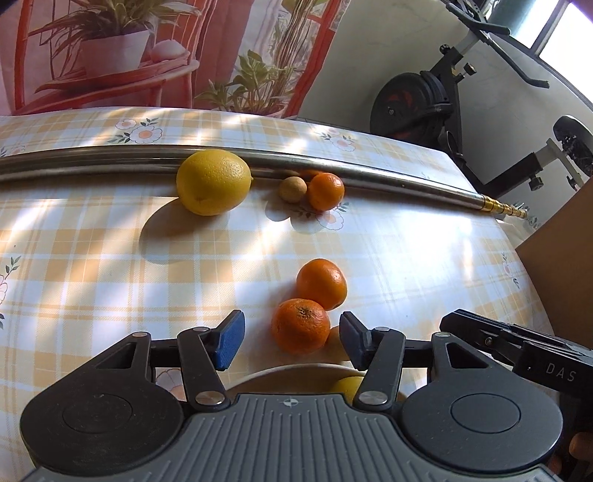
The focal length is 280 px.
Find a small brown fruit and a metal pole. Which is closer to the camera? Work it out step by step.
Small brown fruit: at (293, 189), depth ≈ 24.8 cm
Metal pole: at (371, 174), depth ≈ 29.6 cm
Depths: 24.8 < 29.6
Answer: small brown fruit
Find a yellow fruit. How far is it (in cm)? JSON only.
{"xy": [347, 386], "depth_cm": 14.6}
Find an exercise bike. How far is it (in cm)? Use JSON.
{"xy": [426, 100], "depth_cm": 91.2}
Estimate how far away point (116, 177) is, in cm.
21.3
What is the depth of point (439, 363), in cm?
7.0
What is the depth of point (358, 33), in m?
0.957
